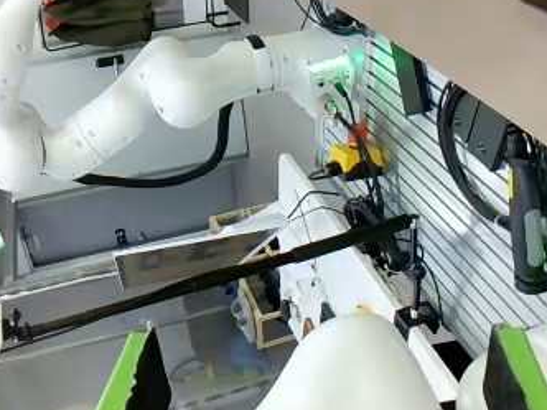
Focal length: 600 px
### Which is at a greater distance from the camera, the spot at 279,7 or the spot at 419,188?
The spot at 279,7.

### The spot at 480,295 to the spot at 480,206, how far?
165 millimeters.

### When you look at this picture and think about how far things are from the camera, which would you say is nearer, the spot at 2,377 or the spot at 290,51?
The spot at 290,51.

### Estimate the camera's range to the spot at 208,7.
4202 millimeters.

